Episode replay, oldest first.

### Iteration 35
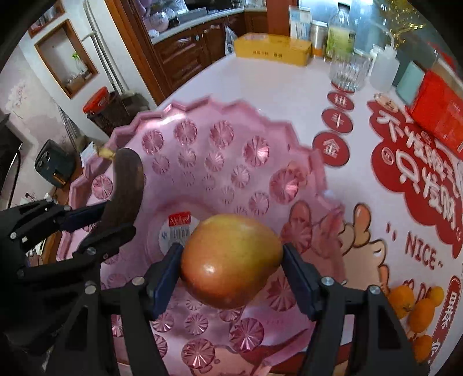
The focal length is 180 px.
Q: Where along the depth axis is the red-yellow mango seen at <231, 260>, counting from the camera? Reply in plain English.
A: The camera is 0.086 m from the red-yellow mango seen at <231, 260>.

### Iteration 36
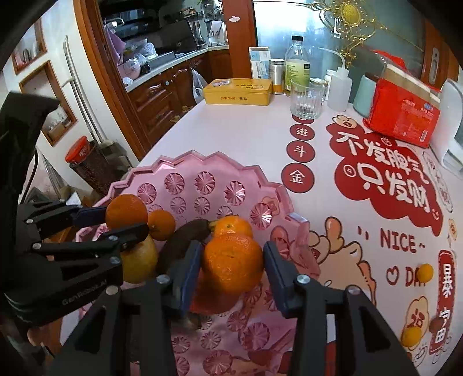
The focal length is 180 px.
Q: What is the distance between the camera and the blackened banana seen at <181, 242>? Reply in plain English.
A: Roughly 0.192 m.
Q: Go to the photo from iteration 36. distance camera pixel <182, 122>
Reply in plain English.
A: Estimated at 0.412 m.
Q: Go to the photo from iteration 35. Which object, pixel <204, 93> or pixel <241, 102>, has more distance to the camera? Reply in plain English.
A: I'd go with pixel <204, 93>.
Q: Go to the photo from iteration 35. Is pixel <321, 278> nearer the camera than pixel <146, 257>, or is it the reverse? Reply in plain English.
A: Pixel <321, 278>.
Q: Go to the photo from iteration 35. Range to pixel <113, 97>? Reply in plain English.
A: 0.768 m from the camera.
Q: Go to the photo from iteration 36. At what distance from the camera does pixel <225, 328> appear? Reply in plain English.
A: Estimated at 0.143 m.
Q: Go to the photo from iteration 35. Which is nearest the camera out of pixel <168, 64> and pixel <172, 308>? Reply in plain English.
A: Pixel <172, 308> is closer to the camera.
